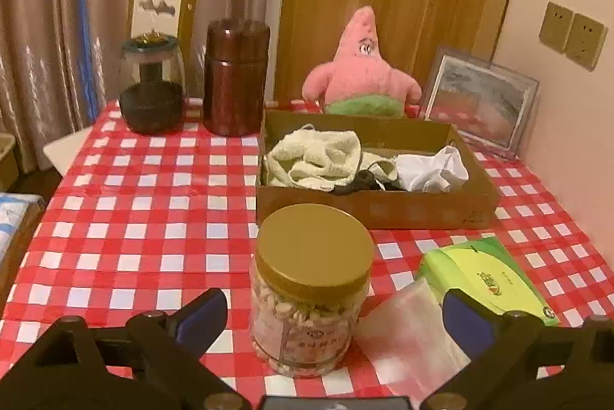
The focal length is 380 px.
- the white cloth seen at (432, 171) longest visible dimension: 96 mm.
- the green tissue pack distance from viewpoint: 346 mm.
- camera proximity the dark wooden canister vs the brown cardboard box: The brown cardboard box.
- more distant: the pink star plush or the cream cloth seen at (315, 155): The pink star plush.
